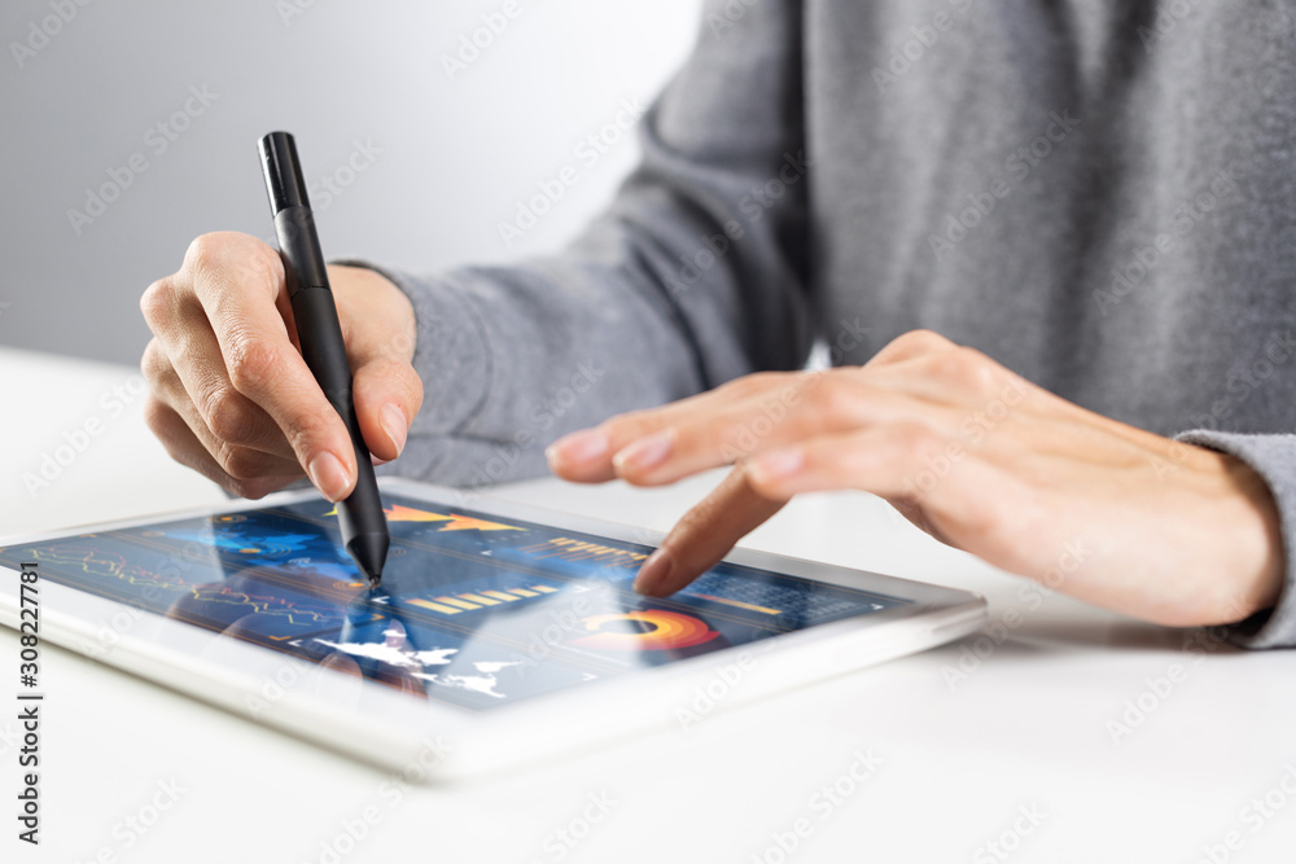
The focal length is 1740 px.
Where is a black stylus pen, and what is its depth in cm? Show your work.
Location: (323, 342)
Edge pixels: (272, 132), (377, 579)
Span in the image = √((377 − 272)² + (579 − 132)²) = 459 px
Real span ≈ 14.5 cm
Depth = focal length × real span ÷ span in the image = 1740 × 14.5 ÷ 459 = 55.0 cm
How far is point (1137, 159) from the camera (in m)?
0.75
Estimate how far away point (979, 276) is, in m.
0.81
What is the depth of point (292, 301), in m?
0.56
